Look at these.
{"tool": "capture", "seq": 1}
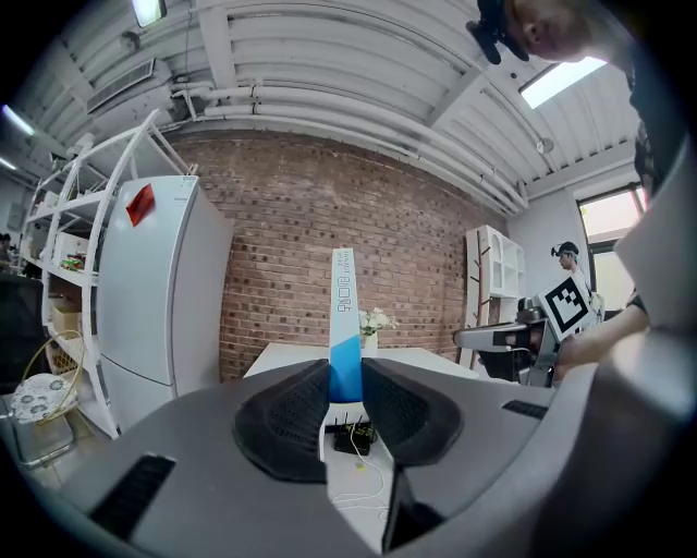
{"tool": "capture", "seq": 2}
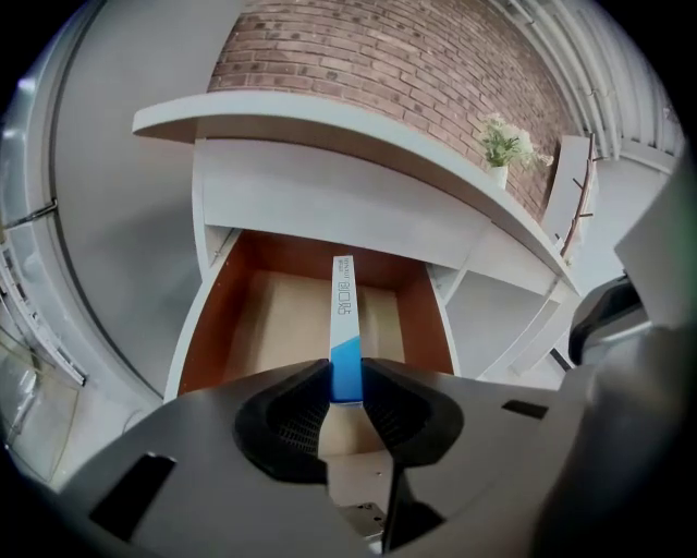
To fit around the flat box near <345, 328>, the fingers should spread 0.8 inches.
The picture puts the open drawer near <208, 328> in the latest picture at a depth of 5.5 inches.
